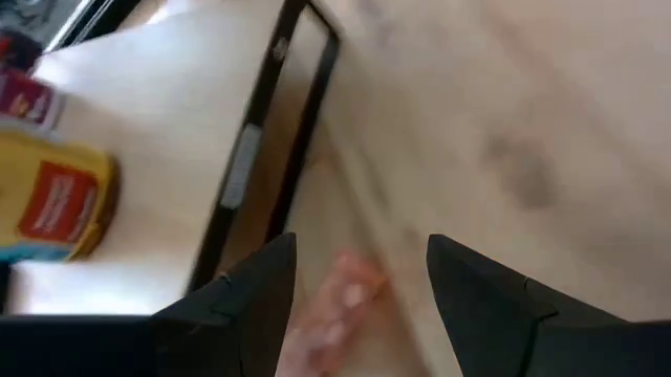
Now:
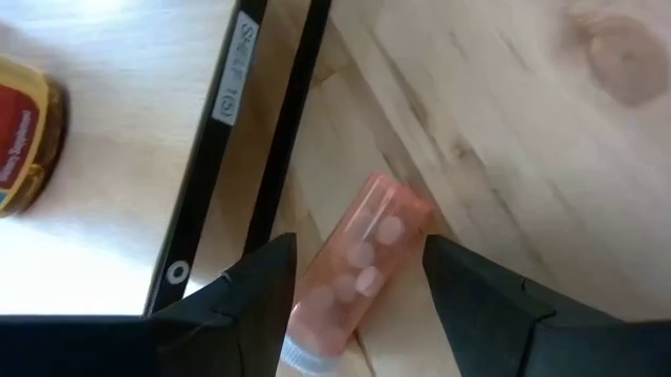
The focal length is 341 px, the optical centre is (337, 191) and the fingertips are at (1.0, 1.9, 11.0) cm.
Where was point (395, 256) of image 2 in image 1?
[360, 315]
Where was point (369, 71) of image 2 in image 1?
[349, 161]
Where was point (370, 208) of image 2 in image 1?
[342, 275]
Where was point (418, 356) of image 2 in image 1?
out of view
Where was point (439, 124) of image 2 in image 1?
[395, 212]
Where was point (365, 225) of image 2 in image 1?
[336, 290]
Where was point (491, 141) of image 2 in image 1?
[431, 228]
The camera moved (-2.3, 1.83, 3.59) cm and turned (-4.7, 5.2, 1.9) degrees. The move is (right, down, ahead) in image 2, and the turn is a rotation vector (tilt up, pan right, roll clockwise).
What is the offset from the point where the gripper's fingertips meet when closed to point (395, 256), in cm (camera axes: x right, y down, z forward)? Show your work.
Match in image 1: (360, 315)
Lens distortion: small
Corrected for the turn = (360, 315) rotated by (4.7, -5.2, -1.9) degrees = (332, 284)
Disparity in x = 332 − 395 = -63 px
Pixels from centre = 332 − 337 = -5 px
Depth = (focal length × move right − pixels from centre × move ahead) / disparity = (341 × (-2.3) − (-5) × 3.59) / (-63) = (-784.3 − (-17.95)) / (-63) = -766.35 / (-63) = 12.2 cm
Right of the camera = (x − centre x) × depth / focal length = (395 − 337) × 12.2 / 341 = 2.1 cm
Down from the camera = (y − centre y) × depth / focal length = (256 − 191) × 12.2 / 341 = 2.3 cm
Offset = (right, down, depth) − fingertips = (2.1, 2.3, 12.2) − (1.0, 1.9, 11.0) = (1.1, 0.4, 1.2) cm
Between the fingers? maybe
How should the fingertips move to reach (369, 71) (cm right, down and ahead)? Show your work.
Match in image 1: (349, 161)
Lens distortion: small
Corrected for the turn = (349, 161) rotated by (4.7, -5.2, -1.9) degrees = (316, 133)
Disparity in y = 133 − 71 = 62 px
Pixels from centre = 133 − 191 = -58 px
Depth = (focal length × move down − pixels from centre × move ahead) / disparity = (341 × 1.83 − (-58) × 3.59) / 62 = (624.03 − (-208.22)) / 62 = 832.25 / 62 = 13.4 cm
Right of the camera = (x − centre x) × depth / focal length = (369 − 337) × 13.4 / 341 = 1.3 cm
Down from the camera = (y − centre y) × depth / focal length = (71 − 191) × 13.4 / 341 = -4.7 cm
Offset = (right, down, depth) − fingertips = (1.3, -4.7, 13.4) − (1.0, 1.9, 11.0) = (0.3, -6.6, 2.4) cm
Between the fingers? no
